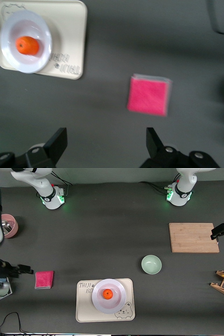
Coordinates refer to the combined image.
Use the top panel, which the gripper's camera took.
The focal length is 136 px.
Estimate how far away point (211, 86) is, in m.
0.404
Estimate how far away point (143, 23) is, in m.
0.422
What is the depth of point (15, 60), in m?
0.528
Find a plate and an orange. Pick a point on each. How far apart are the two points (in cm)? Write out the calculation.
Plate: pixel (42, 59), depth ≈ 51.5 cm
Orange: pixel (27, 46), depth ≈ 46.5 cm
Offset in the image plane ≈ 4.5 cm
Depth offset = 51.5 - 46.5 = 5.0 cm
Straight-line distance = √(offset in the image plane² + depth offset²) = √(4.5² + 5.0²) = 6.7 cm
